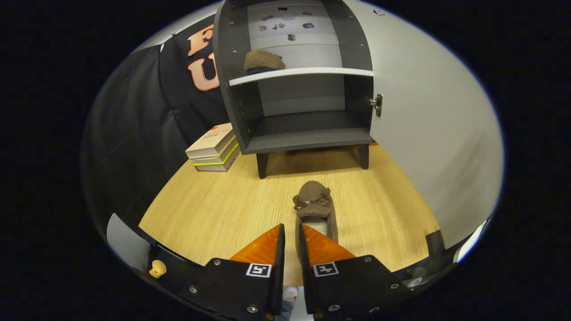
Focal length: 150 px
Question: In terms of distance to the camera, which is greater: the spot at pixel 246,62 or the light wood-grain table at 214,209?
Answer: the light wood-grain table at 214,209

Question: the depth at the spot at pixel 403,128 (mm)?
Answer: 178 millimetres

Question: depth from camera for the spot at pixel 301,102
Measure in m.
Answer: 0.508 metres

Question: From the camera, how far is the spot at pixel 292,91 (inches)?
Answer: 18.8 inches

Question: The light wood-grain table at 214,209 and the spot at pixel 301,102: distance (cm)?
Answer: 50.6 centimetres

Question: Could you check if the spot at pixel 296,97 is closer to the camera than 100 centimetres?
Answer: yep

